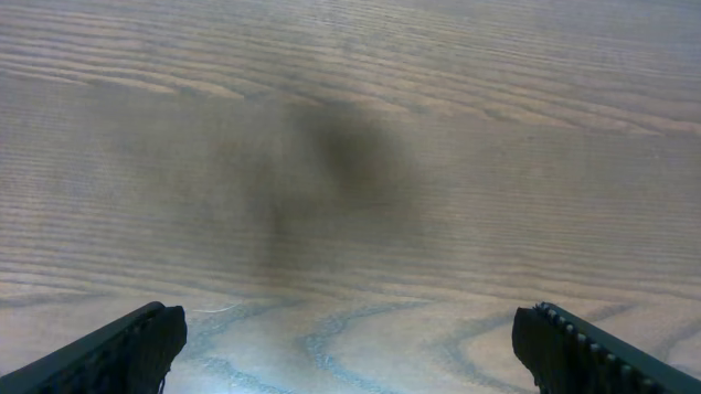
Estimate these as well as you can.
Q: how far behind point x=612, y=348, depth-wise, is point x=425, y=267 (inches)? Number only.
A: 9.5
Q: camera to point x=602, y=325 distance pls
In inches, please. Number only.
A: 12.3
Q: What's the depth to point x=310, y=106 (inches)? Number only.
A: 13.6
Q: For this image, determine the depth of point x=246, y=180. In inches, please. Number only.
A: 12.4
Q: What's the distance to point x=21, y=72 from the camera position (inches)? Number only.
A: 12.6
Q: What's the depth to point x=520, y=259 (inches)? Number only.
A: 12.7
